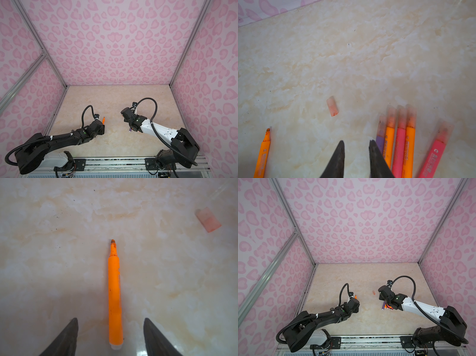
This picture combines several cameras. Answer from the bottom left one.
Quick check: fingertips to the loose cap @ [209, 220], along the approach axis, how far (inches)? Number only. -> 4.4
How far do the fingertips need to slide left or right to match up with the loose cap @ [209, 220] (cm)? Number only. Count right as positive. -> +16.2
